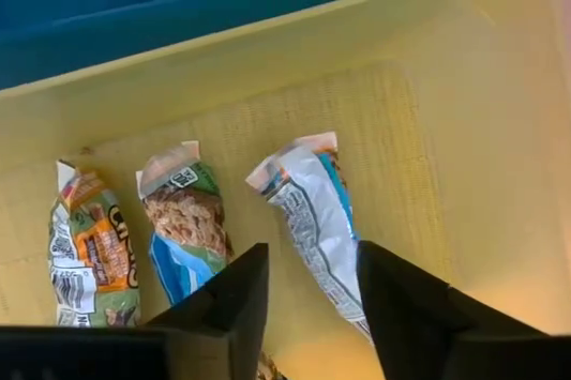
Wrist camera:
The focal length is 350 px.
how far in front of the tool tip is the yellow tray seen at (481, 139), along the approach
9.5 cm from the fingertips.
How much space is there between your fingertips and the blue-and-tan bar seen at (181, 230)?
5.7 cm away.
Does the ray from the fingers go within 5 cm of the green-and-orange bar seen at (85, 252)? Write 1 for yes and 0 for no.
0
How far should you strafe to line up with the yellow tray seen at (481, 139)?
Looks like 10.8 cm to the right.
Up or down, in the image from the gripper's camera, to point the fingers at the yellow tray seen at (481, 139)?
Up, in the camera frame.
Compute the distance along the gripper's forward axis from the finger tips to the green-and-orange bar seen at (85, 252).
The green-and-orange bar seen at (85, 252) is 2.4 cm ahead.
